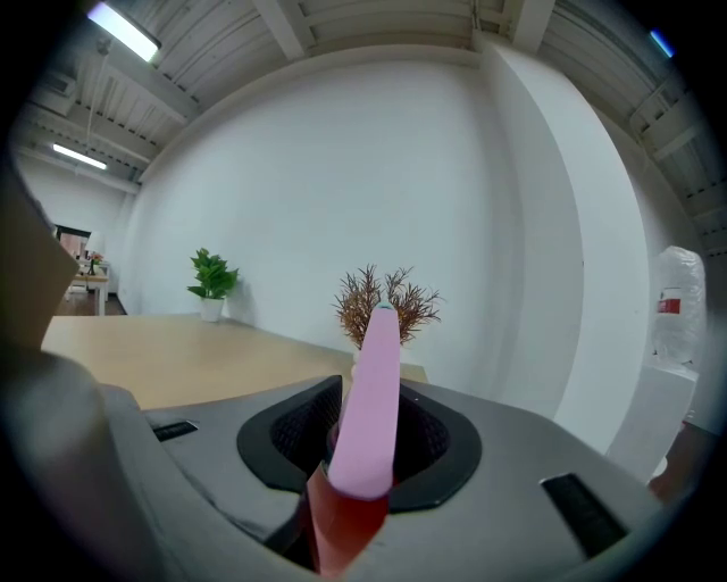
Relative to the camera, the surface at (450, 165) sits at a depth of 58.7 cm.
Out of the surface at (247, 155) and the surface at (210, 266), closest to the camera is the surface at (210, 266).
The straight-line distance between the surface at (278, 334) and the surface at (210, 266) is 46.1 cm.
The surface at (378, 129) has a depth from the camera of 66.4 cm.
The estimated depth of the surface at (278, 334) from the camera is 71.1 cm.
